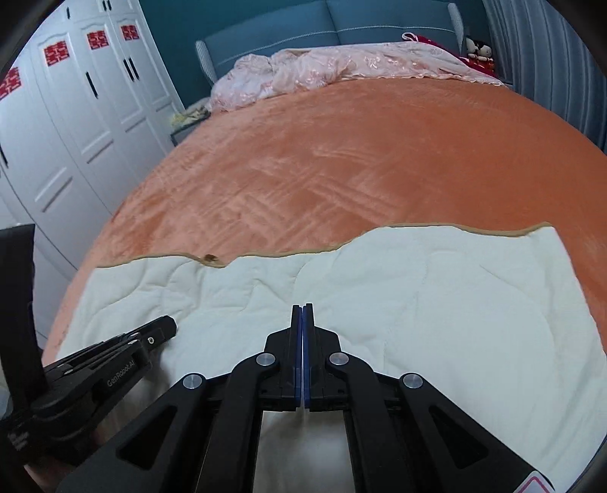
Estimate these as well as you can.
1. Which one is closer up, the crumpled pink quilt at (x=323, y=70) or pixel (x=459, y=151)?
pixel (x=459, y=151)
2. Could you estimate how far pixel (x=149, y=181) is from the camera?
approx. 61.4cm
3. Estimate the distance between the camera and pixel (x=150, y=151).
approx. 128.9cm
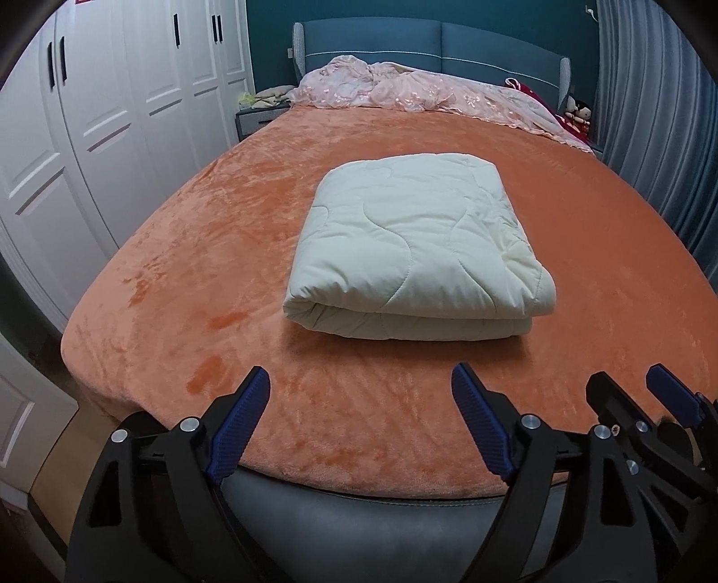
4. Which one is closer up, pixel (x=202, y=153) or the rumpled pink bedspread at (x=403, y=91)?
the rumpled pink bedspread at (x=403, y=91)
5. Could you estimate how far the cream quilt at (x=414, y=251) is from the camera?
approx. 22.2cm
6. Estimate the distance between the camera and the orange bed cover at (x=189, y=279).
approx. 34.1cm
